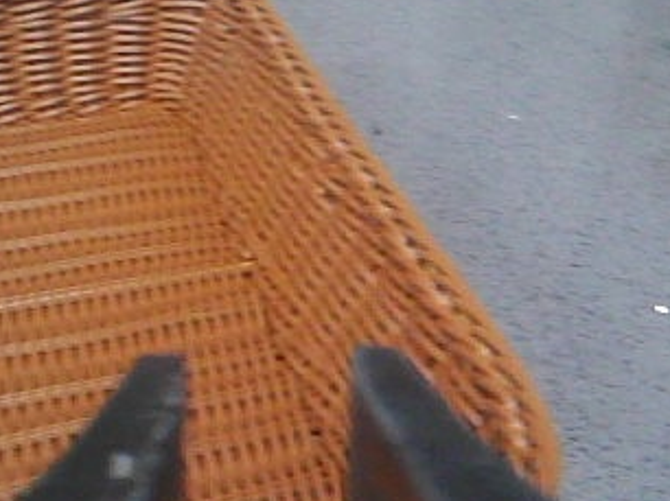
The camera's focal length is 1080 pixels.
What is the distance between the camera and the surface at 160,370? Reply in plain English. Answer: From the look of it, the surface at 160,370 is 11.0 centimetres from the camera.
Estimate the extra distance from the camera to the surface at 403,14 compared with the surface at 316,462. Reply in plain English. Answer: Measured from the camera, the surface at 403,14 sits behind the surface at 316,462 by 31.0 centimetres.
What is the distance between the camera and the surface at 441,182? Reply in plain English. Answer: From where the picture was taken, the surface at 441,182 is about 47.8 centimetres away.
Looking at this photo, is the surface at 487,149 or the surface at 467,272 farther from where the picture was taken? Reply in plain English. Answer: Of the pair the surface at 487,149 and the surface at 467,272, the one farther out is the surface at 487,149.
